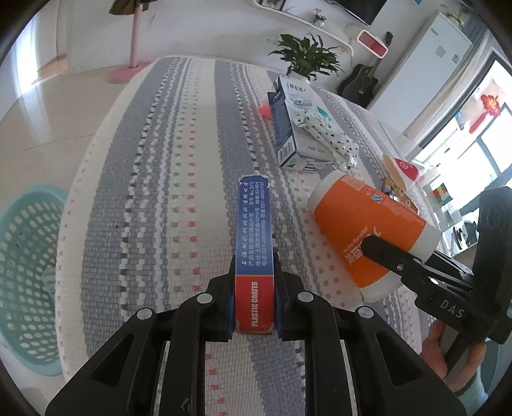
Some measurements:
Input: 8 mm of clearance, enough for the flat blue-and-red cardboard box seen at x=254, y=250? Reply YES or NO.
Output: NO
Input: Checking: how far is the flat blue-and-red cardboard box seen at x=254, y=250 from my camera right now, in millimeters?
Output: approx. 96 mm
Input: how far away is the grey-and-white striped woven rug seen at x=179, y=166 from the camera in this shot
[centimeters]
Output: approx. 16.5 cm
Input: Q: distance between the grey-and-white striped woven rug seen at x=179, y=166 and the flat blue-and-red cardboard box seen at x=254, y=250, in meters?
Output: approx. 0.113 m
